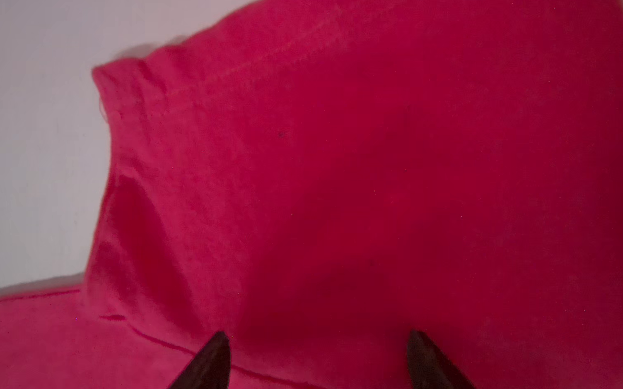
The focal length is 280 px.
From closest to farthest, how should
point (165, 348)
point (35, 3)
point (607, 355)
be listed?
point (607, 355) → point (165, 348) → point (35, 3)

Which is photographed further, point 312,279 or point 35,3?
point 35,3

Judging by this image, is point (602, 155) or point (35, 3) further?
point (35, 3)

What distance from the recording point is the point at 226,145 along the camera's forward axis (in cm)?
11.4

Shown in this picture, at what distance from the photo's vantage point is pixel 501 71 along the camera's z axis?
0.316ft

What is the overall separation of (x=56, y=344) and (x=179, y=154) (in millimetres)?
93

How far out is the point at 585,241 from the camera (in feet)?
0.293

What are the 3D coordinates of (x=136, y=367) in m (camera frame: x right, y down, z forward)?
(-0.070, 0.066, 0.116)

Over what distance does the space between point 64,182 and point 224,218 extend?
0.078 m

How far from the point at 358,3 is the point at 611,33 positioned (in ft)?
0.285

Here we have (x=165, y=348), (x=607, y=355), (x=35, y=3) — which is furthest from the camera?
(x=35, y=3)

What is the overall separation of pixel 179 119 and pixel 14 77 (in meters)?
0.090

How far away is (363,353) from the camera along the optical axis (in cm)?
10.0

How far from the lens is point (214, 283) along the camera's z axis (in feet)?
0.364

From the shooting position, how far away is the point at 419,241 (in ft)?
0.325

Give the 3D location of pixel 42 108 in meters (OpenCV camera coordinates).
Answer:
(-0.124, -0.038, 0.131)

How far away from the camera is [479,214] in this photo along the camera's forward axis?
96mm

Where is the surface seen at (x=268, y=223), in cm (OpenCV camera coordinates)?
(-1.7, 1.0, 10.9)

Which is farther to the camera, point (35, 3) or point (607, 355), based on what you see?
point (35, 3)

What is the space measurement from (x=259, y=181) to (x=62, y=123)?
97 millimetres

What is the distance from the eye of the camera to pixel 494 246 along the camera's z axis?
9.4cm

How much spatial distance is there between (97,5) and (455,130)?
164mm

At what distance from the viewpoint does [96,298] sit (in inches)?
4.63
